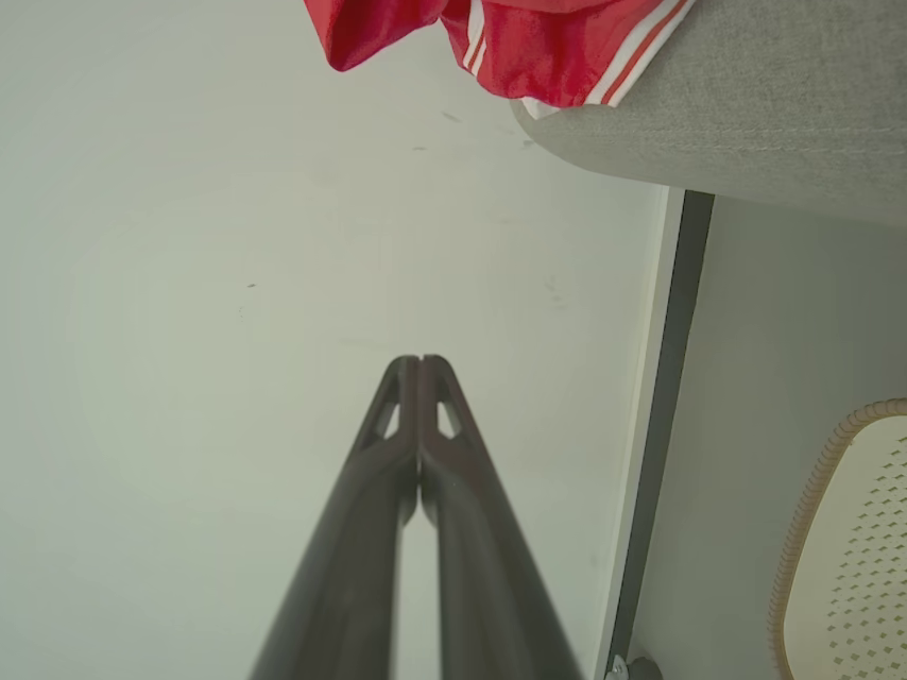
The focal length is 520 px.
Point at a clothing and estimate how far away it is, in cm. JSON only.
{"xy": [560, 6], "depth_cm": 19.7}
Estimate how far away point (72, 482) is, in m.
0.708
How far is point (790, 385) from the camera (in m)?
0.590
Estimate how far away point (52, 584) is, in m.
0.777
